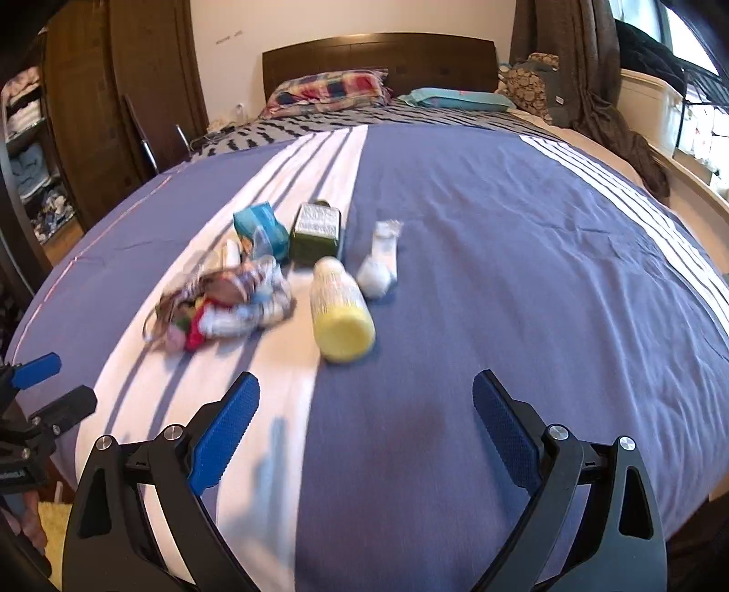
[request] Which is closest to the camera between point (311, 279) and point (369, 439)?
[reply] Point (369, 439)
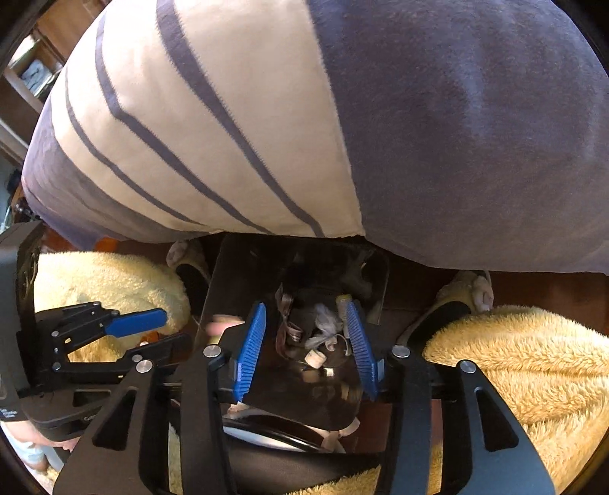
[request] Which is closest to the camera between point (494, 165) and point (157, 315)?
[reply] Point (494, 165)
